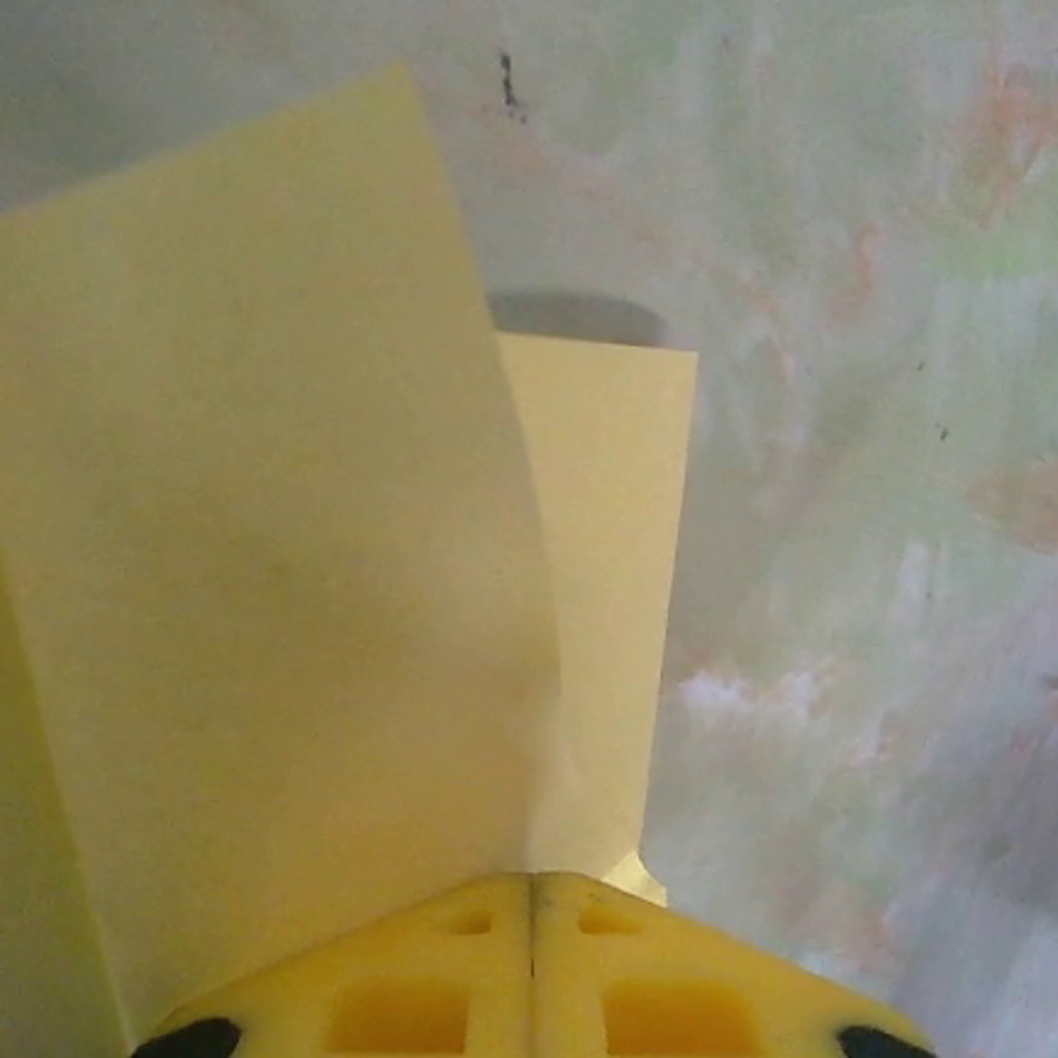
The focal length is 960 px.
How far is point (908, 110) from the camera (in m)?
0.128
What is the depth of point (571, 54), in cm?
8.1
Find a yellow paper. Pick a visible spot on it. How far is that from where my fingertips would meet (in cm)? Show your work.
Where the fingertips would meet: pixel (532, 864), depth ≈ 9.5 cm
Yellow paper: pixel (242, 418), depth ≈ 6.2 cm
Ahead = object depth - fingertip depth = 6.2 - 9.5 = -3.3 cm
Right of the fingertips ≈ -1.9 cm
Down from the fingertips ≈ -3.9 cm
Distance = sqrt(ahead^2 + right^2 + down^2) = sqrt((-3.3)^2 + (-1.9)^2 + (-3.9)^2) = 5.5 cm
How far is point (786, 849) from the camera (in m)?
0.141
